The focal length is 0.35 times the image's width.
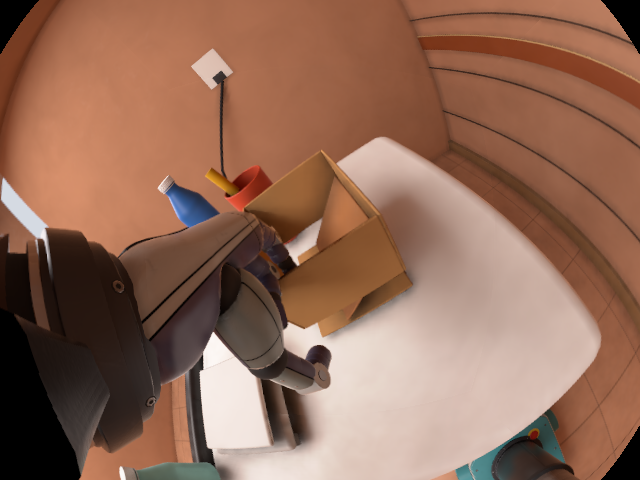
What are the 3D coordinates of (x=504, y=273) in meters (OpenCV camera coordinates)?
(0.209, 0.038, 0.190)

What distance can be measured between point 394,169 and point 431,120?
1.307m

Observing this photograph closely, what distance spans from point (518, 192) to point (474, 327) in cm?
136.6

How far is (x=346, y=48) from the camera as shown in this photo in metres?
0.872

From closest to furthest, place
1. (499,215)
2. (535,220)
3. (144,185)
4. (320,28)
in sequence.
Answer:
1. (499,215)
2. (320,28)
3. (535,220)
4. (144,185)

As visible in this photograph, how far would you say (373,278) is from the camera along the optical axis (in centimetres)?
20.6

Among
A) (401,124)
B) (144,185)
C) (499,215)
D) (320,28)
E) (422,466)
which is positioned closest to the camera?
(422,466)

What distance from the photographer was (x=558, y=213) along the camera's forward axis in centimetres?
69.0

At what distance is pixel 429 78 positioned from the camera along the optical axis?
105.9 cm

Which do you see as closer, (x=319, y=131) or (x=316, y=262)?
(x=316, y=262)

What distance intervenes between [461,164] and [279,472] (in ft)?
5.887

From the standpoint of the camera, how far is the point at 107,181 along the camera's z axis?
35.26 inches

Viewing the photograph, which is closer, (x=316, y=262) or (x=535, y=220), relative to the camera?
(x=316, y=262)

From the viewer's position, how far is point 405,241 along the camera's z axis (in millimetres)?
289

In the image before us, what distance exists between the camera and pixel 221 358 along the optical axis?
0.336m

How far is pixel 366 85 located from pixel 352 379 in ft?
4.408

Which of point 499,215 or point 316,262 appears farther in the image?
point 499,215

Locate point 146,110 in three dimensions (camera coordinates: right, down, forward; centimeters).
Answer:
(-90.7, -67.7, 77.3)

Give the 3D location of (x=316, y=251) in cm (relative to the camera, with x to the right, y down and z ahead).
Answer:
(-0.6, 1.8, 35.4)

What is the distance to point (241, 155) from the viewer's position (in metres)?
1.130

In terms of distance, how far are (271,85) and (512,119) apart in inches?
49.67

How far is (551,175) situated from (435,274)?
1.166 meters

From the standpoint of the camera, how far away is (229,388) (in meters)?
0.232
